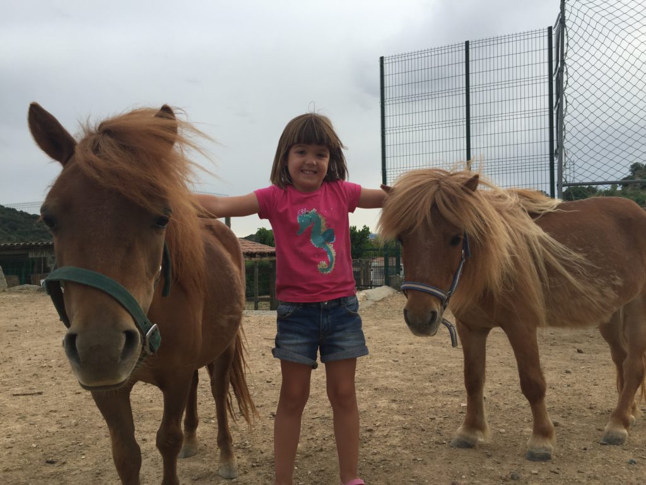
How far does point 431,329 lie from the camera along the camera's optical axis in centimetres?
230

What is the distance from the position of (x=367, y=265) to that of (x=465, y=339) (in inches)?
428

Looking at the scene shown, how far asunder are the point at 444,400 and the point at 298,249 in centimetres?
250

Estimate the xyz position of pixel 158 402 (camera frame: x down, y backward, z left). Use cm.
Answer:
(142, -420, 146)

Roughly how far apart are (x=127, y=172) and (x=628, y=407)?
11.6 ft

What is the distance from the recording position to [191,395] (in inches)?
125

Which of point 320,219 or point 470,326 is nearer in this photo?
point 320,219

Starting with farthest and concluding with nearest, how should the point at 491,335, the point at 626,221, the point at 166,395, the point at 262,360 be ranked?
the point at 491,335
the point at 262,360
the point at 626,221
the point at 166,395

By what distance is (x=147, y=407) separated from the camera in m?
4.07

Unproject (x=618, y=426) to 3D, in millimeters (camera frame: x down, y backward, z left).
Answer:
(1245, -3209, -2000)

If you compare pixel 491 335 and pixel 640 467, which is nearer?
pixel 640 467

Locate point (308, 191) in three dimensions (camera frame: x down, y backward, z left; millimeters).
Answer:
(-261, -2436, 73)

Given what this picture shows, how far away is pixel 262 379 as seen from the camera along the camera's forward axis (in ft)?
16.1

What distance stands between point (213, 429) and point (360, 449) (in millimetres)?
1212

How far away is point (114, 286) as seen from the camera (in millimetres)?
1362

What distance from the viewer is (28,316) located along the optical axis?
8.98 m

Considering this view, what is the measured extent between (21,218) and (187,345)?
21203 millimetres

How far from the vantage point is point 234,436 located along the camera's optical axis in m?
3.52

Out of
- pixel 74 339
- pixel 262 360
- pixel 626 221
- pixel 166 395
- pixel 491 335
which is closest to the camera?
pixel 74 339

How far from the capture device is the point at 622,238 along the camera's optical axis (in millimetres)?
3564

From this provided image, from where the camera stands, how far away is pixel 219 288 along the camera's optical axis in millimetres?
2611

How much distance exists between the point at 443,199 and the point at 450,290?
47 cm

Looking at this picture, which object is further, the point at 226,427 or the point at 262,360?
the point at 262,360
